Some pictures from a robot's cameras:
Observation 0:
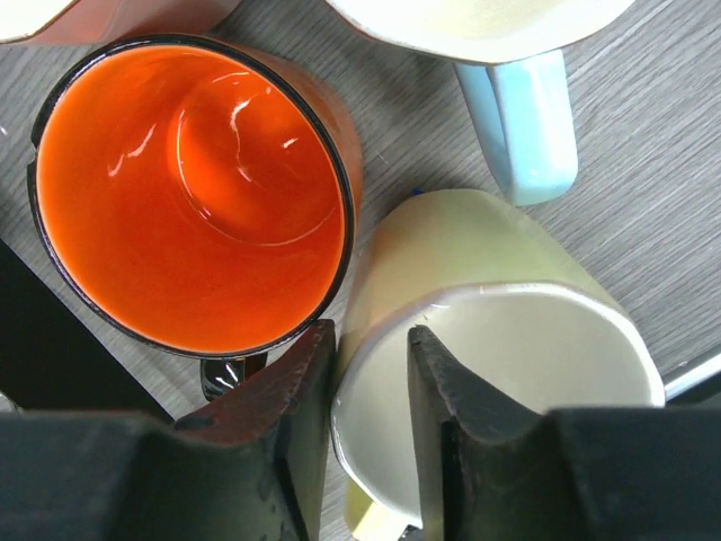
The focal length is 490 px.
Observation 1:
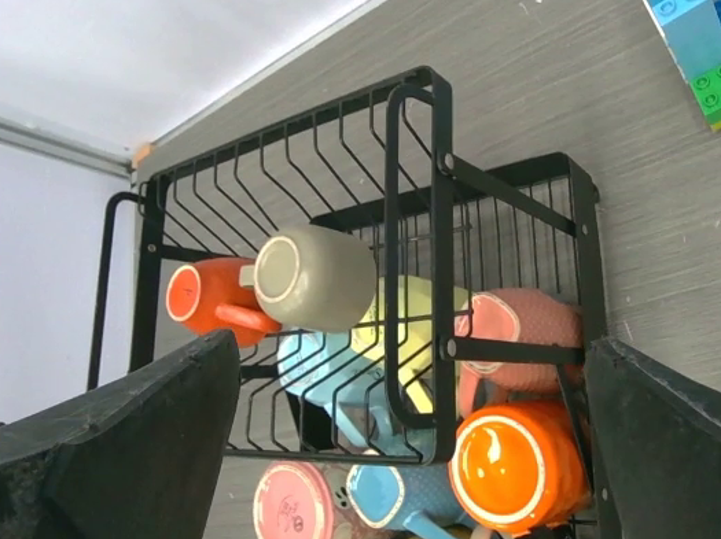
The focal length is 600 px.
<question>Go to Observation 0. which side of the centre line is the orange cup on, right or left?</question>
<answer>left</answer>
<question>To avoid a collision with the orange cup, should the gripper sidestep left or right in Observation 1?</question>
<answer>left</answer>
